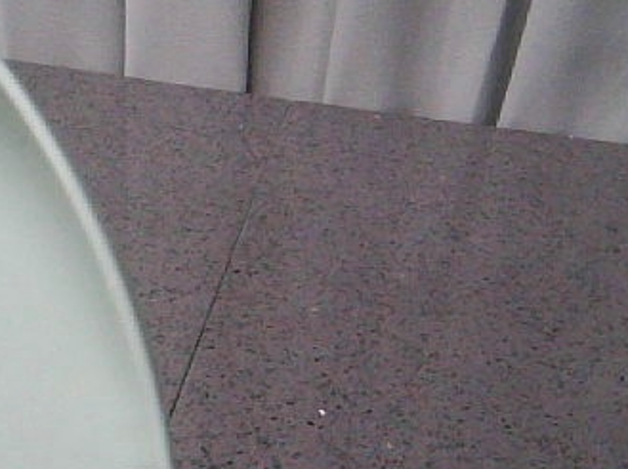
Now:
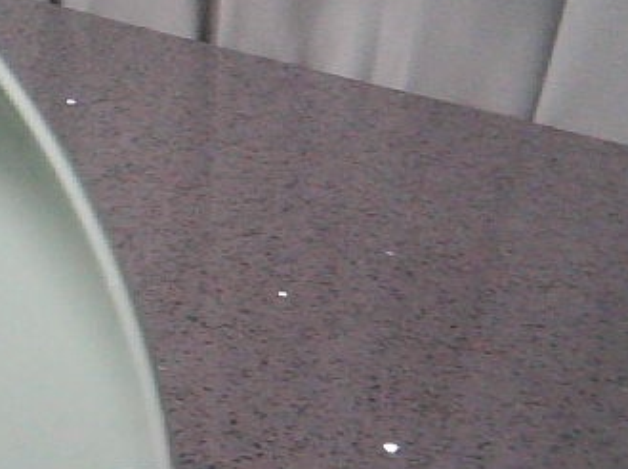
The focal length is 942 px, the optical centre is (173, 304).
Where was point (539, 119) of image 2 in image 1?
[125, 72]
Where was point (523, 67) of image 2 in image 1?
[101, 25]
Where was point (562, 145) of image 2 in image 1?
[142, 94]
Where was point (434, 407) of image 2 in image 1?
out of view
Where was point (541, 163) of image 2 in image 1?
[121, 111]
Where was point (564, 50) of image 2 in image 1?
[128, 6]
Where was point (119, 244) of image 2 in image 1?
out of view
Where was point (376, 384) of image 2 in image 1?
out of view
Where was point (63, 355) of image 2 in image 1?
moved
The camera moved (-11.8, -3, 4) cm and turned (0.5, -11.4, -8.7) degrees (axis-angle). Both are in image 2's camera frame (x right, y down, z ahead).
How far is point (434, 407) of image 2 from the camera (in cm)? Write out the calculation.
In image 1: out of view, so can't triangulate
Estimated depth ≈ 41.4 cm
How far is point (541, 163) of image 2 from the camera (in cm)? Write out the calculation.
In image 1: (121, 111)
Lens distortion: small
With the camera's turn undone = (121, 111) rotated by (-0.5, 11.4, 8.7) degrees = (338, 126)
Shift in x = 338 − 541 = -203 px
Pixels from centre = 338 − 173 = 165 px
Depth = (focal length × move right − pixels from centre × move ahead) / shift = (942 × (-11.8) − 165 × 4) / (-203) = (-11115.6 − 660) / (-203) = -11775.6 / (-203) = 58.0 cm
